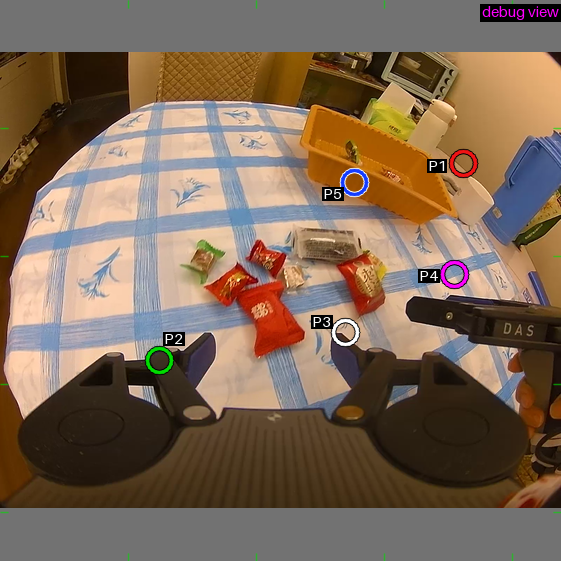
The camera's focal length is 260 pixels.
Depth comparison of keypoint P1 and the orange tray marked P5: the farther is keypoint P1.
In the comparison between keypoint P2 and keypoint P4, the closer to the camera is keypoint P2.
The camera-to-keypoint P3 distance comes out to 26cm.
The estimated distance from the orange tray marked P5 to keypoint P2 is 36cm.
